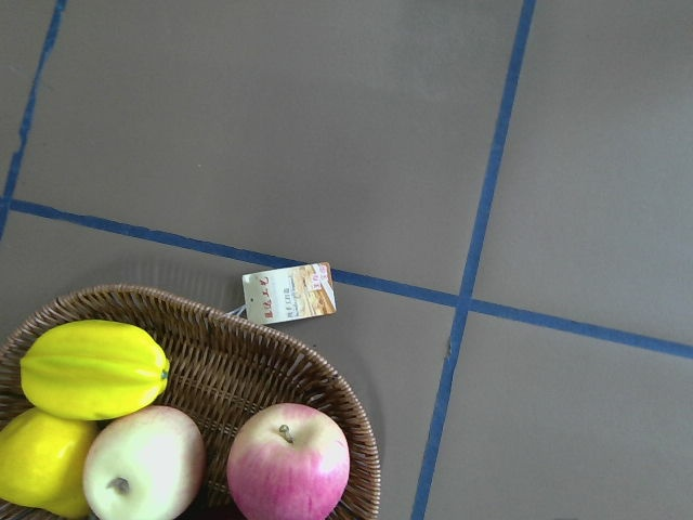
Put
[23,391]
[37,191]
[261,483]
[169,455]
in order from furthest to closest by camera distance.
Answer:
[37,191]
[23,391]
[169,455]
[261,483]

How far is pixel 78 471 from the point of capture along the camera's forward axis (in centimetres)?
34.5

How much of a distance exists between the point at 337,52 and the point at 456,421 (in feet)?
1.044

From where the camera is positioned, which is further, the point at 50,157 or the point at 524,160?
the point at 50,157

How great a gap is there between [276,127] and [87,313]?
0.690ft

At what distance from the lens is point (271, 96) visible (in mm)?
423

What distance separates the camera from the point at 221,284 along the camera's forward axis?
41.5cm

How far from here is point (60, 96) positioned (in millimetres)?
435

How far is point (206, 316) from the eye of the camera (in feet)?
1.212

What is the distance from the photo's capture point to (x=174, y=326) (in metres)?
0.392

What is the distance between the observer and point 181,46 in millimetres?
431

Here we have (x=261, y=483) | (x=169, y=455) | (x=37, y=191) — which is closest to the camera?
(x=261, y=483)

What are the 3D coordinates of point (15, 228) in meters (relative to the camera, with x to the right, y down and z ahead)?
(-0.286, -0.026, 0.430)

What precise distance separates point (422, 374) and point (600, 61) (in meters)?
0.292

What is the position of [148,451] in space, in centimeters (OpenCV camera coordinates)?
(-13.3, 12.9, 33.4)

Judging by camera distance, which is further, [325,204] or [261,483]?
[325,204]

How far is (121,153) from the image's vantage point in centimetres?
42.8

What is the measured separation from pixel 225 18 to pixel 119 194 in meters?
0.176

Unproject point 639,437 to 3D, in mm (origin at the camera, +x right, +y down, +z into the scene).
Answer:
(226, 139, 387)

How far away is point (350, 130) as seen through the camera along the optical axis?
0.417 m

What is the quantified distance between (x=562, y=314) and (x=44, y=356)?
38.7 cm

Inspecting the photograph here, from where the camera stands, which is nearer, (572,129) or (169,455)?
(169,455)

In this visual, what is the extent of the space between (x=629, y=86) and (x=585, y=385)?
0.242m
